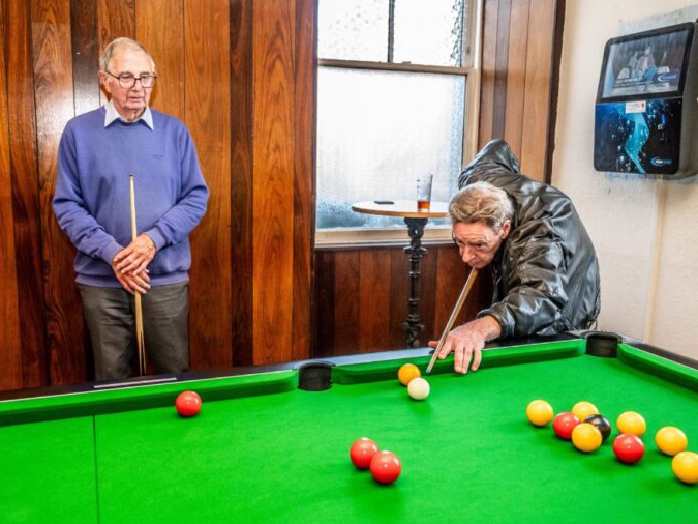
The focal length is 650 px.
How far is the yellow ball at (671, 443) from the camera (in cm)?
119.4
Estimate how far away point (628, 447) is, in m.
1.167
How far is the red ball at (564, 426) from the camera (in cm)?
126.3
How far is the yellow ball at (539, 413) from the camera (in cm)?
132.1
